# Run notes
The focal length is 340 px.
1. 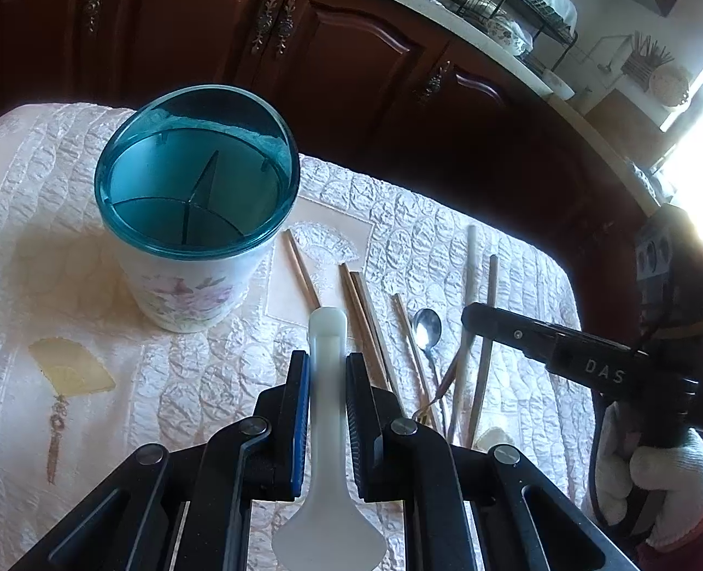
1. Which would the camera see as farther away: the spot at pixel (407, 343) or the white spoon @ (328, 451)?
The spot at pixel (407, 343)
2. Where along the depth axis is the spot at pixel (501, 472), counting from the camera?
62 mm
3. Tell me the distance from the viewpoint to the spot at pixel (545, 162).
807 mm
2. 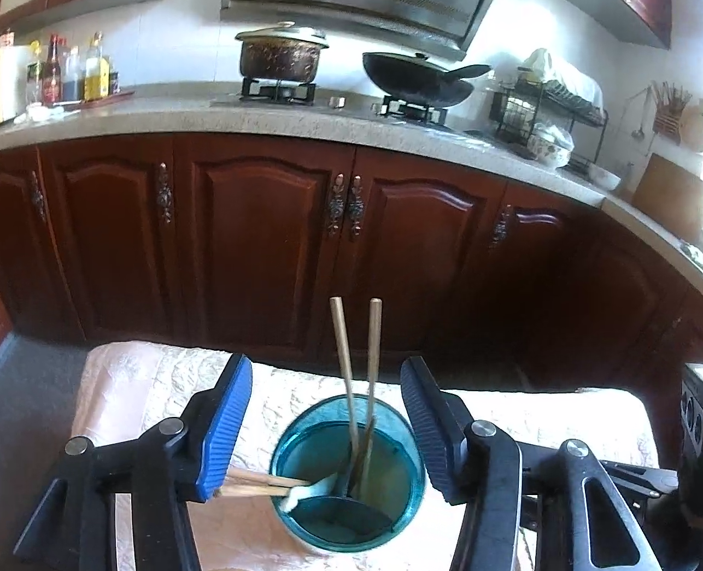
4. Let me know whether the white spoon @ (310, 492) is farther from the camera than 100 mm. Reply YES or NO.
YES
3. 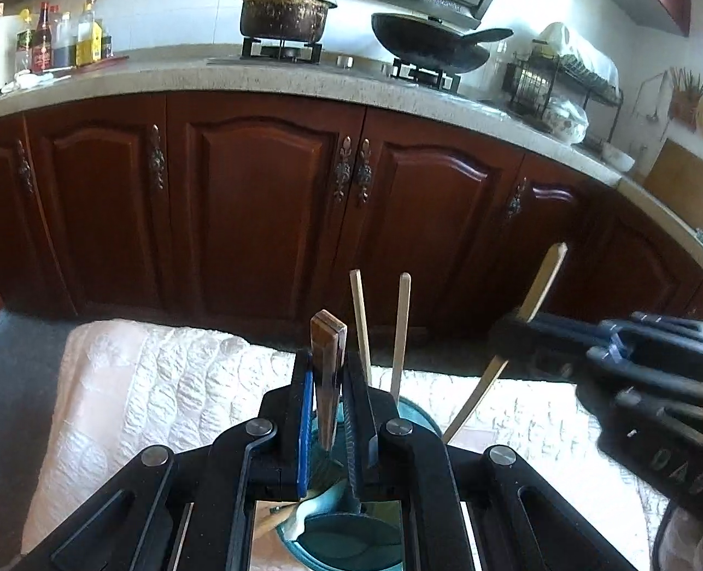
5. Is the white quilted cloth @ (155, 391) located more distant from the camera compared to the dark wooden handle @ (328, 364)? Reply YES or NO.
YES
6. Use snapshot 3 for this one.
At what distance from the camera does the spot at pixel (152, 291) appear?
795 mm
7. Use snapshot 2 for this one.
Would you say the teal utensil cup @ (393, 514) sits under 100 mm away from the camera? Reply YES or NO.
NO
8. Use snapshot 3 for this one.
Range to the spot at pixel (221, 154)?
604 mm
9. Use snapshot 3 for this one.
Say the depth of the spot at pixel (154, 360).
284 mm
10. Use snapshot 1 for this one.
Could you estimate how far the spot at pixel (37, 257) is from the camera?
184 mm
